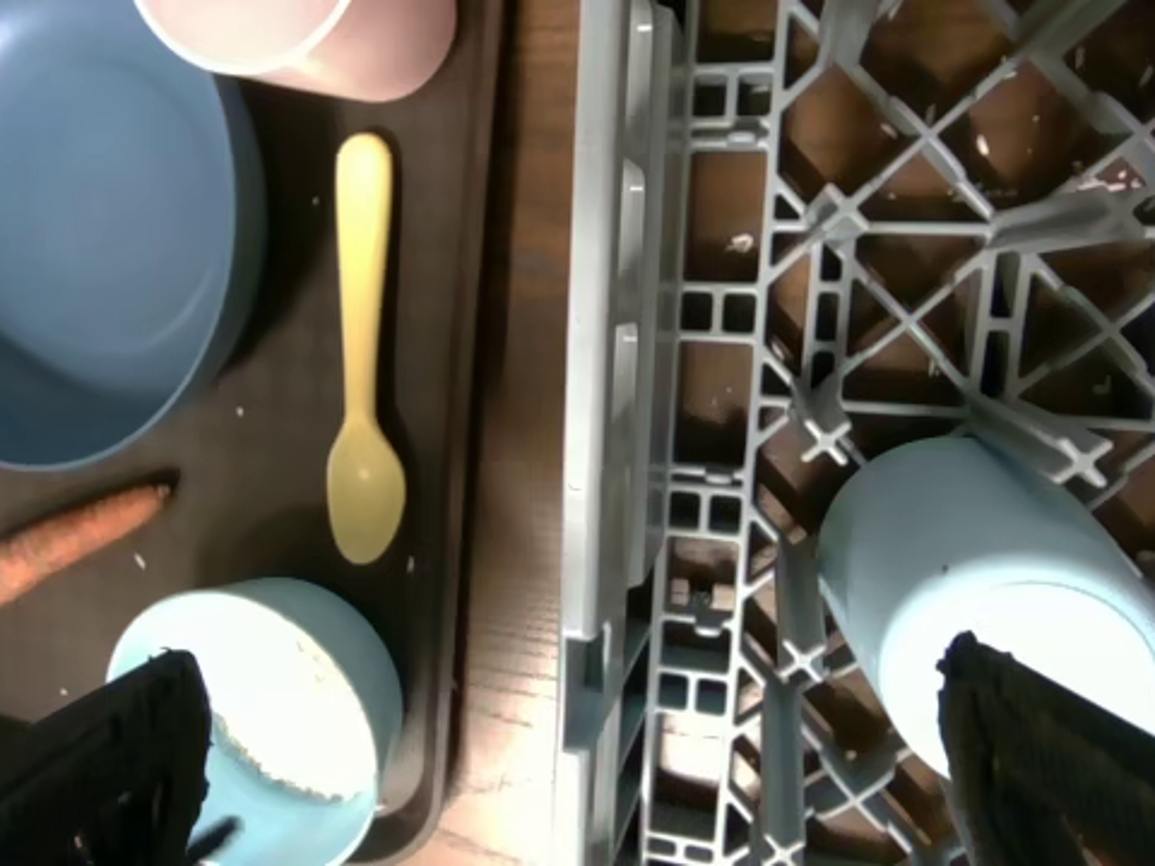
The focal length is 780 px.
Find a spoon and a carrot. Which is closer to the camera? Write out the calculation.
Spoon: pixel (364, 477), depth ≈ 30.3 cm
Carrot: pixel (22, 561), depth ≈ 33.6 cm
Depths: 30.3 < 33.6
Answer: spoon
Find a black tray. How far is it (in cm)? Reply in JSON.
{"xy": [241, 528], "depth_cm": 33.0}
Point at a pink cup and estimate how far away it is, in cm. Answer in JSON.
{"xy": [359, 49], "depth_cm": 22.0}
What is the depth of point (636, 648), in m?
0.254
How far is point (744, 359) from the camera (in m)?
0.266
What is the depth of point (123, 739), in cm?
7.9
